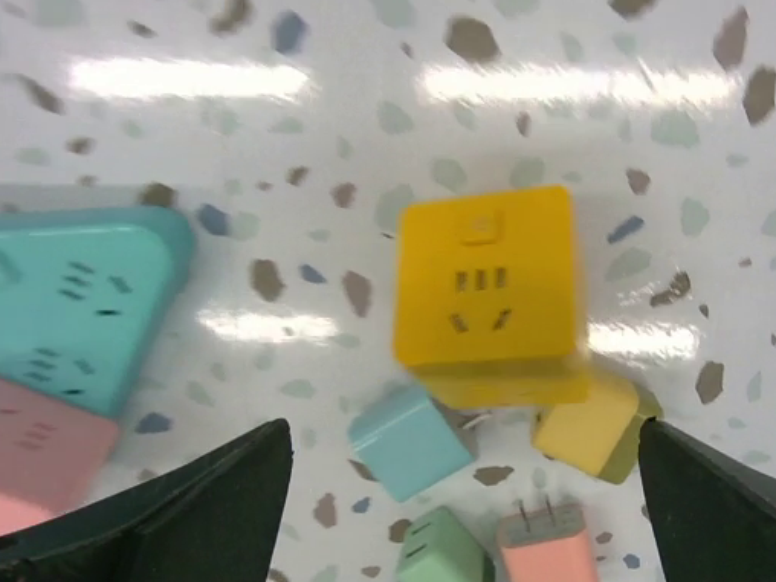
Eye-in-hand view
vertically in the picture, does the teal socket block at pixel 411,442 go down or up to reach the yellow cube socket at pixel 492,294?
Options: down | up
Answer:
up
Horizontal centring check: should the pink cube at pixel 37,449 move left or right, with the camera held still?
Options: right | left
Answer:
right
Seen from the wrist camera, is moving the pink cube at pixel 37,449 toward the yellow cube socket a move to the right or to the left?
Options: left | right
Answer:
right
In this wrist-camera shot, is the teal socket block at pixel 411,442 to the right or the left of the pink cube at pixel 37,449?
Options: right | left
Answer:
right
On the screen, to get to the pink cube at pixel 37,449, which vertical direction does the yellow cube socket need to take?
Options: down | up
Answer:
down
